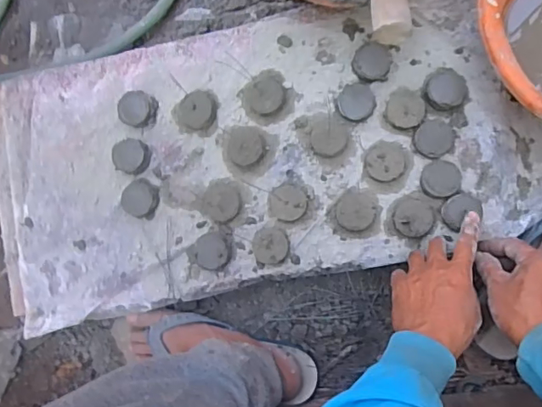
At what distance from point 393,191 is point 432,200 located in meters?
0.05

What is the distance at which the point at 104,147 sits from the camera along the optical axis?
640 millimetres

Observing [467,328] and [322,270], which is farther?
[322,270]

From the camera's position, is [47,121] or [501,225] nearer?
[501,225]

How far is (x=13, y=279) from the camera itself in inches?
25.70

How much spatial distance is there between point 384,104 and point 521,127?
182 mm

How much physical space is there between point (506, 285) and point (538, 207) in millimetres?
149

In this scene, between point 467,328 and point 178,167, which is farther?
point 178,167

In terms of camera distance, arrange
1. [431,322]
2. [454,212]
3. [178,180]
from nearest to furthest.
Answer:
[431,322]
[454,212]
[178,180]

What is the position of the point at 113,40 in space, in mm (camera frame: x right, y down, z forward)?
(-223, -230, 713)

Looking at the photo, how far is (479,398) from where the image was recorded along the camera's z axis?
2.025 ft

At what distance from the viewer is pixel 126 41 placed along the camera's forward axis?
709 mm

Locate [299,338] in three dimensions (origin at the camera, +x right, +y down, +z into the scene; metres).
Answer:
(0.038, 0.180, 0.676)

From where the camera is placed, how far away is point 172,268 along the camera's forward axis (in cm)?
63.0

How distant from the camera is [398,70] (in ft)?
1.99

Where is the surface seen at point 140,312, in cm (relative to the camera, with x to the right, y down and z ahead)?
(-16.7, 13.9, 64.6)

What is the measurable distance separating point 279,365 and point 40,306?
315 millimetres

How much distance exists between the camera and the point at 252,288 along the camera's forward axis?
685mm

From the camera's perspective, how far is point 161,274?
2.063 ft

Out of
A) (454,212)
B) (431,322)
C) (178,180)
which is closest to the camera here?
(431,322)

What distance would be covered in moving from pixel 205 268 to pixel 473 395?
366 millimetres

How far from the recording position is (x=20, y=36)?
28.71 inches

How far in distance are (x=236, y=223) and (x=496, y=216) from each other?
0.30 m
